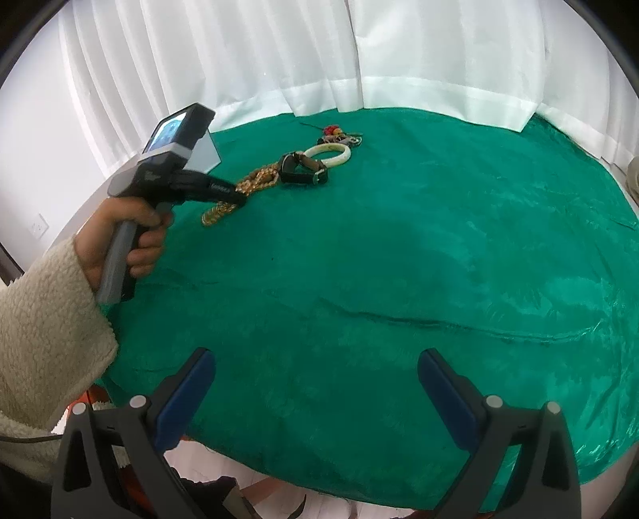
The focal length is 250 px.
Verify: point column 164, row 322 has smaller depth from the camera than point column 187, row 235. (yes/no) yes
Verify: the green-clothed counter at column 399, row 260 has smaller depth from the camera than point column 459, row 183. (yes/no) yes
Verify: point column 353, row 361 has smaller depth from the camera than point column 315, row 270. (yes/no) yes
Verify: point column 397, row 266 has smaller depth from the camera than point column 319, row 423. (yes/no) no
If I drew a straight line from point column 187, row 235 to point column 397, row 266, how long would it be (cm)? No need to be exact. 27 cm
